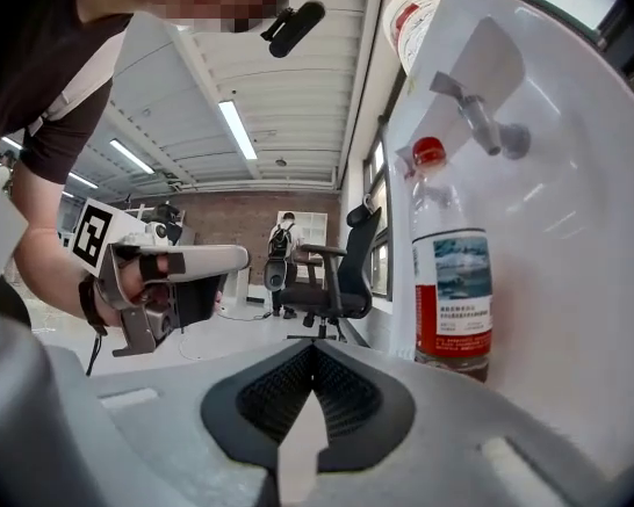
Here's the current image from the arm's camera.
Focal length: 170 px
the spot at pixel [186, 302] camera range: 18 cm
depth at the spot at pixel [448, 165]: 13 cm
the spot at pixel [451, 276] z-depth: 10 cm
the spot at pixel [220, 237] to the spot at pixel [186, 302] dist: 405 cm
the spot at pixel [431, 244]/the spot at pixel [220, 237] farther from lens: The spot at pixel [220, 237]
line length the spot at pixel [442, 318] to the spot at pixel [215, 233]: 433 cm
viewer distance to the spot at pixel [442, 318]: 10 cm
